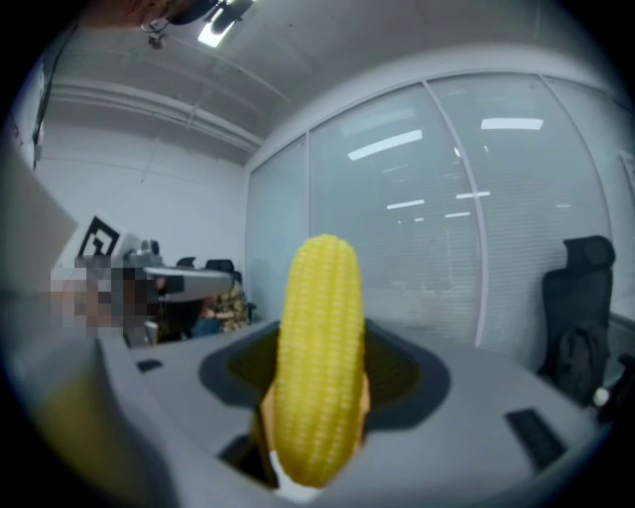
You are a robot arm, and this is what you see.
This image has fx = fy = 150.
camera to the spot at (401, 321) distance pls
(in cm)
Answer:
73 centimetres
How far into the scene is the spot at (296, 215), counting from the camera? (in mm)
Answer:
1279 millimetres
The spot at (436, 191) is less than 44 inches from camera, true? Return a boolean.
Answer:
True
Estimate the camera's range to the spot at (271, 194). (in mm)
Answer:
1539 millimetres
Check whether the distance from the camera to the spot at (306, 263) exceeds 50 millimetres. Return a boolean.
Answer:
True
